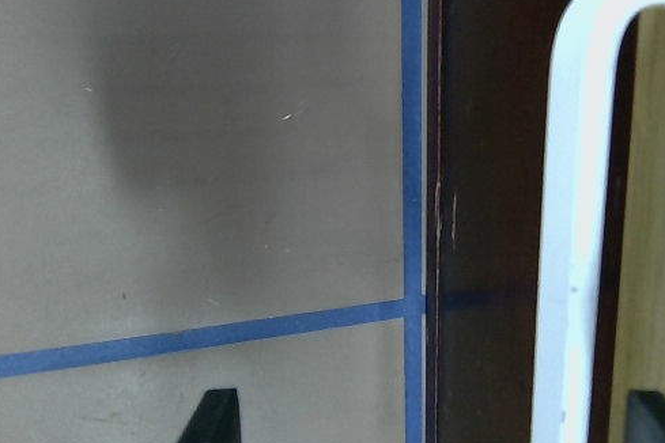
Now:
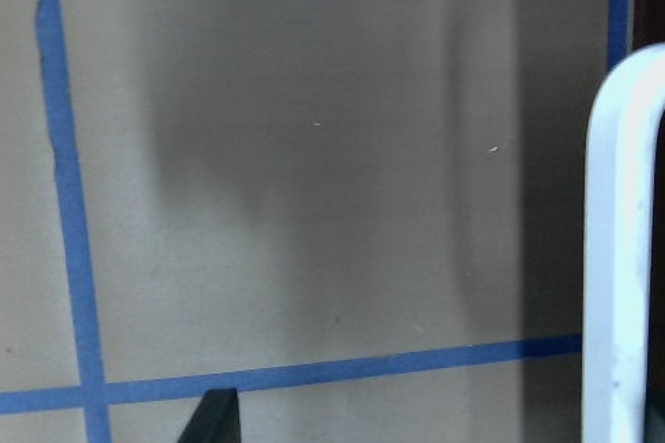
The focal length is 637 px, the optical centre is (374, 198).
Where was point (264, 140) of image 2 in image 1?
[30, 105]
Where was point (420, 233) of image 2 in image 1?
[213, 203]
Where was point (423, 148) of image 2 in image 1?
[211, 115]
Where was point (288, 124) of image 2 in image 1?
[58, 88]
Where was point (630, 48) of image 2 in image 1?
[424, 15]
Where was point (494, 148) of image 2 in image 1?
[287, 116]
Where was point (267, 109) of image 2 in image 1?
[31, 72]
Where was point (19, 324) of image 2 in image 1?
out of view
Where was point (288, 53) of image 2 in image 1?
[53, 12]
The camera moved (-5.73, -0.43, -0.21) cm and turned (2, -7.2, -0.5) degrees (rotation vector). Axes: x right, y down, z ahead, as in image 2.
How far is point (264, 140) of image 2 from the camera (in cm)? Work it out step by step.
In image 1: (30, 105)
Lens distortion: small
Corrected for the turn = (30, 105) rotated by (-2, 7.2, 0.5) degrees = (129, 130)
Parallax in x = 129 - 264 = -135 px
Pixels from centre = 129 - 374 = -245 px
Depth = (focal length · move right - pixels from centre · move ahead) / parallax = (637 · (-5.73) - (-245) · (-0.21)) / (-135) = (-3650.01 - 51.45) / (-135) = -3701.46 / (-135) = 27.4 cm
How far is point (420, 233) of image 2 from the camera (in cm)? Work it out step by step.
In image 1: (213, 203)
Lens distortion: small
Corrected for the turn = (213, 203) rotated by (-2, 7.2, 0.5) degrees = (296, 224)
Parallax in x = 296 - 420 = -124 px
Pixels from centre = 296 - 374 = -78 px
Depth = (focal length · move right - pixels from centre · move ahead) / parallax = (637 · (-5.73) - (-78) · (-0.21)) / (-124) = (-3650.01 - 16.38) / (-124) = -3666.39 / (-124) = 29.6 cm
